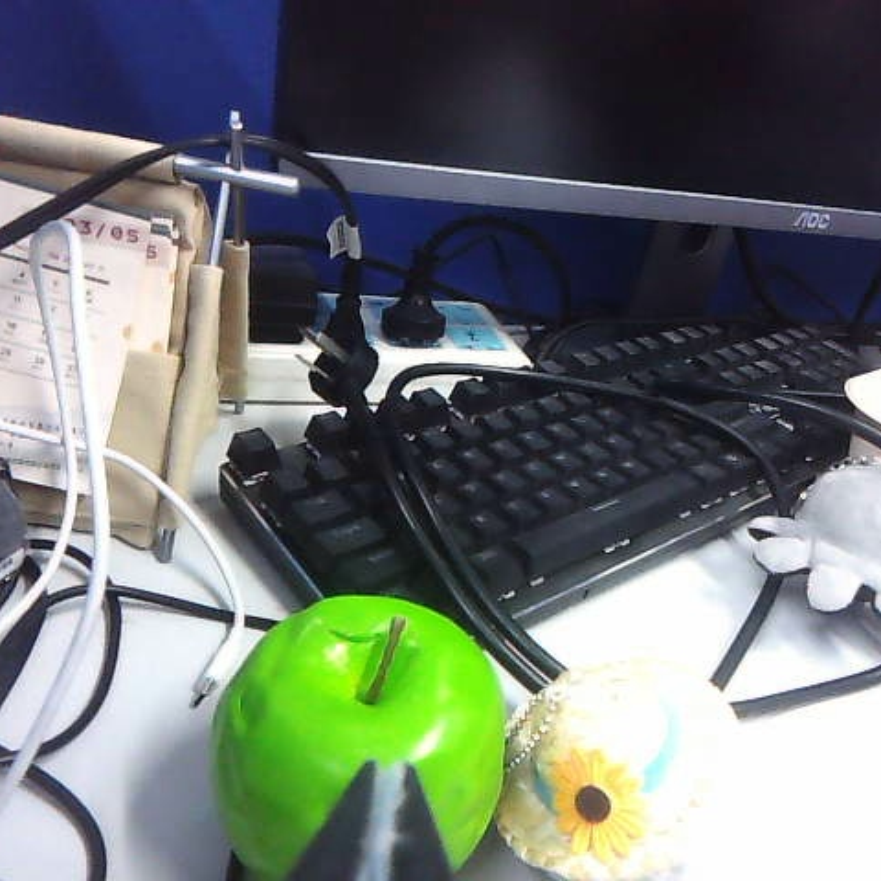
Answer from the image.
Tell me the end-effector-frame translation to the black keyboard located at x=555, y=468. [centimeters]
4.7 right; 12.2 down; 27.4 forward

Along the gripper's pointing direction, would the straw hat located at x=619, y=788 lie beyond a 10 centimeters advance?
No

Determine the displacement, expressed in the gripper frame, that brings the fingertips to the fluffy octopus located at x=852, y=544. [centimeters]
17.0 right; 13.1 down; 22.7 forward

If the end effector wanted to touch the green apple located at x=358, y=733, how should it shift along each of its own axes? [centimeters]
1.9 left; 8.2 down; 8.0 forward

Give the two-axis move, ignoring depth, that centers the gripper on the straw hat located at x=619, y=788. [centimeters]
4.8 right; 10.8 down

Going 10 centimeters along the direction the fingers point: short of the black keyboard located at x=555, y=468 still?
Yes

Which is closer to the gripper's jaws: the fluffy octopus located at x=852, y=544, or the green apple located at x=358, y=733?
green apple

